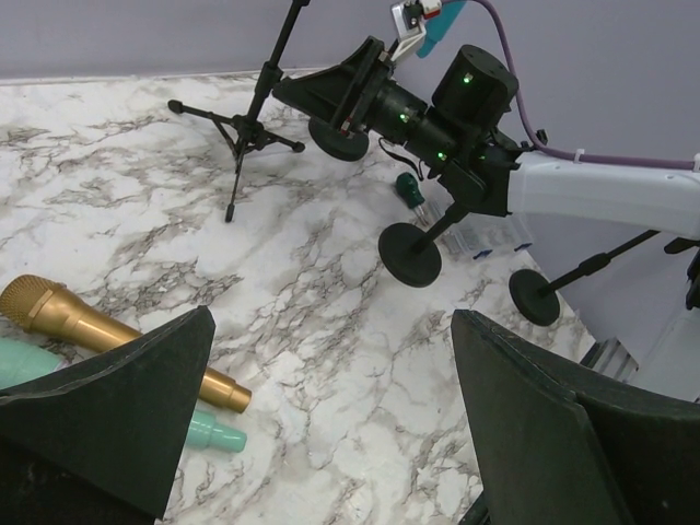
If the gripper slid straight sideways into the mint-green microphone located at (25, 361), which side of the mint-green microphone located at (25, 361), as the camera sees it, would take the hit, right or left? Right
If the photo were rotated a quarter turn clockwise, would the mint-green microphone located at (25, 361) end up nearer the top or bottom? Top
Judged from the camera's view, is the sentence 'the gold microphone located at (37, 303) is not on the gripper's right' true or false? True
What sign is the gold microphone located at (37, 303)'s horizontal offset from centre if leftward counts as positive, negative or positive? Positive
